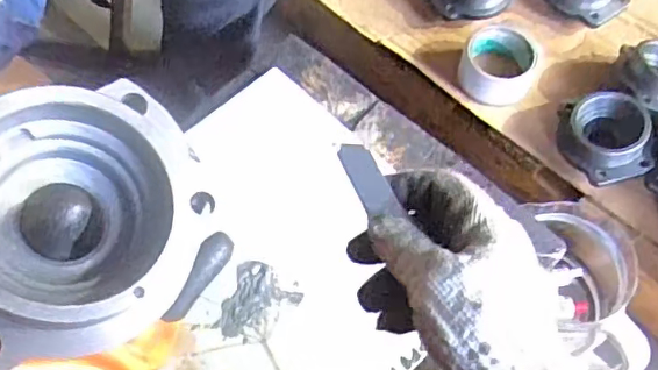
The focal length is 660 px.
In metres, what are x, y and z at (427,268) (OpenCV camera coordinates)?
(0.045, 0.039, 0.304)

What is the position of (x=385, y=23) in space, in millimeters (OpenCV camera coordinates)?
(78, -220, 949)

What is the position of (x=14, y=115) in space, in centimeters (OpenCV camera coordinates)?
(-11.1, -2.4, 23.6)

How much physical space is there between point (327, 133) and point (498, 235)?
1.178ft

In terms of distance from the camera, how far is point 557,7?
0.959 m

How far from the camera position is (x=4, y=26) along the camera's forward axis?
54.2 cm

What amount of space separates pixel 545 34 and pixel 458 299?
75.5cm

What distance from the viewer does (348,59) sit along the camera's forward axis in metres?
1.051

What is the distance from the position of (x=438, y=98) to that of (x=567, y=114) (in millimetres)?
181

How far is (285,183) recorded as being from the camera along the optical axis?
62.3 centimetres

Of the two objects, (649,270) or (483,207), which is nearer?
(483,207)

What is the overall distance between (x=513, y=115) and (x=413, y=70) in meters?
0.171

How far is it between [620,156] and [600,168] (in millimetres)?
28

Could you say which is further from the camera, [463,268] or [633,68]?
[633,68]

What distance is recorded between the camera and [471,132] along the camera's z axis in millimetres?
922

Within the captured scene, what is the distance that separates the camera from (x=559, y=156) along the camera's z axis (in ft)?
2.773

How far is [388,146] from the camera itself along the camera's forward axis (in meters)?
0.647

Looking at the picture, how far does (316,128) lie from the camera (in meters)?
0.656

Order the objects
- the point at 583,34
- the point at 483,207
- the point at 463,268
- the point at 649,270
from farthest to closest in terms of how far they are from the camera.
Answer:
1. the point at 583,34
2. the point at 649,270
3. the point at 483,207
4. the point at 463,268

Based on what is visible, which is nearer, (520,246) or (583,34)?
(520,246)

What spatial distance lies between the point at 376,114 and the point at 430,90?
316mm

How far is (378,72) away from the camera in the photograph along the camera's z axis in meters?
1.026

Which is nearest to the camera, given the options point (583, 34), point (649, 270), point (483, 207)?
point (483, 207)
